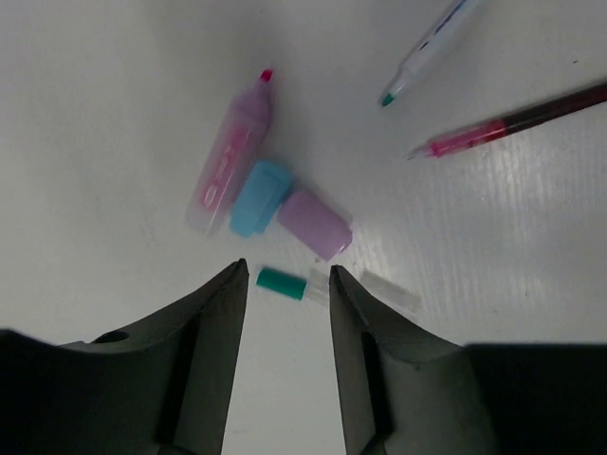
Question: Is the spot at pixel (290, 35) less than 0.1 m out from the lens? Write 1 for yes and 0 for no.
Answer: 0

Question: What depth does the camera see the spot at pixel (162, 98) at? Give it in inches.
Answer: It's about 8.6 in away.

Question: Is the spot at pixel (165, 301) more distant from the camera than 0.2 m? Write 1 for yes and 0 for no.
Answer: 1

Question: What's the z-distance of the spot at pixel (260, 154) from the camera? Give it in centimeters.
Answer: Close to 21.8 cm.

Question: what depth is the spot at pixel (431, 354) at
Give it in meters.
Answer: The depth is 0.065 m.

